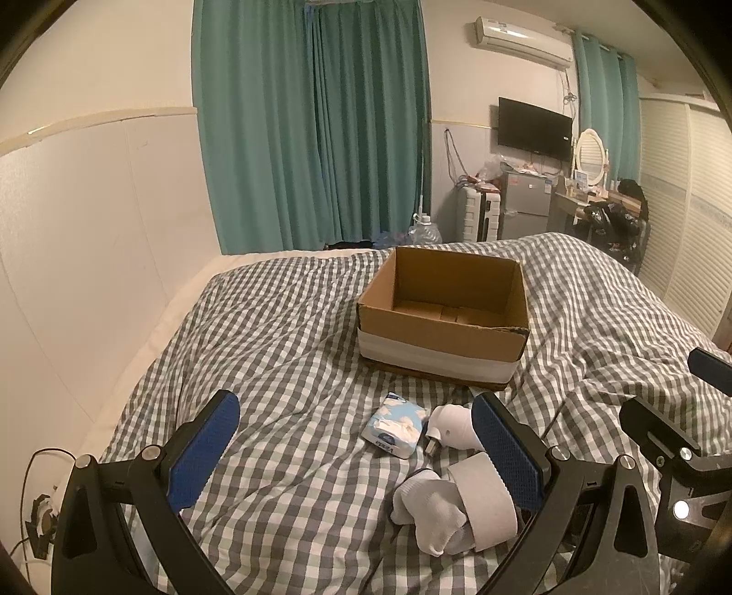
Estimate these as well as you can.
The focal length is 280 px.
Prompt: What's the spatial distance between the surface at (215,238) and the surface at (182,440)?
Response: It's about 0.994 meters.

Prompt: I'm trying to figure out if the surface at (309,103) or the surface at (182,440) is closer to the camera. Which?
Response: Looks like the surface at (182,440).

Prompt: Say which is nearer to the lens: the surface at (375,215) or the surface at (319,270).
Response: The closer one is the surface at (319,270).

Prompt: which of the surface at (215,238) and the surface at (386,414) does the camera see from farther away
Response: My answer is the surface at (215,238).

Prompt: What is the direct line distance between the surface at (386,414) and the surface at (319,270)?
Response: It's about 0.433 meters.

